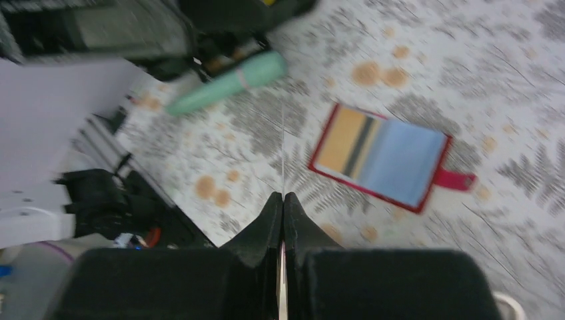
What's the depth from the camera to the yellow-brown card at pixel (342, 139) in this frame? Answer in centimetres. 38.9 centimetres.
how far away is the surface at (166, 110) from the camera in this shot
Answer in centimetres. 51.6 centimetres.
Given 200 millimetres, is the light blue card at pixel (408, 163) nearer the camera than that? Nope.
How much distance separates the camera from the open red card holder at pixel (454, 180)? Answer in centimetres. 33.6 centimetres.
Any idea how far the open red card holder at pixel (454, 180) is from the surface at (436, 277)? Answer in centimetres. 35.4 centimetres.
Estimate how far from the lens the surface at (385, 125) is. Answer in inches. 14.9 inches.
